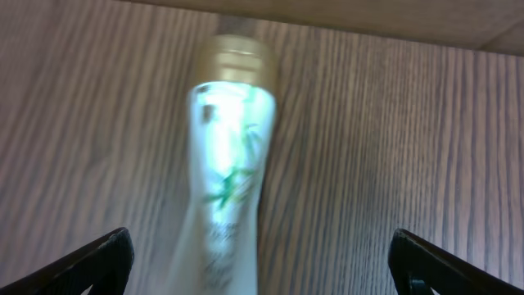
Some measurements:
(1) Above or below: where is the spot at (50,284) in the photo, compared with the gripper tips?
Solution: below
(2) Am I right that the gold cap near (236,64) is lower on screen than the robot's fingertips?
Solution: no
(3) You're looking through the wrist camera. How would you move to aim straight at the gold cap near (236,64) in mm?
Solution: left: 12; up: 53
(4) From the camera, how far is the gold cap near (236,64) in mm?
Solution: 134
